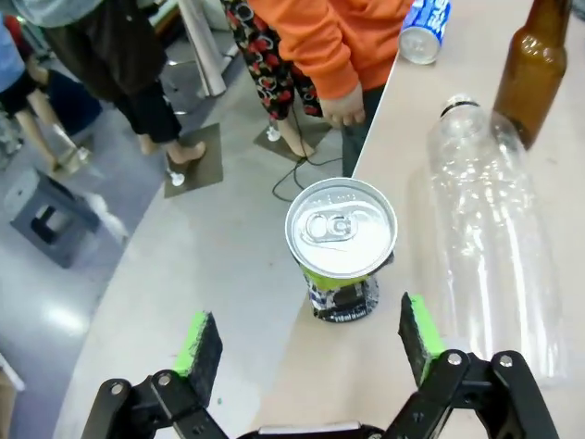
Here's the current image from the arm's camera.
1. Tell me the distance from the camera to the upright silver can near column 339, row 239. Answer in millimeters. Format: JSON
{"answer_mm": 149}
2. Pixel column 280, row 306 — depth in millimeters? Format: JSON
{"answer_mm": 1129}
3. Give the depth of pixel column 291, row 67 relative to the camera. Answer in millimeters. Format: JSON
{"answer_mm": 1096}
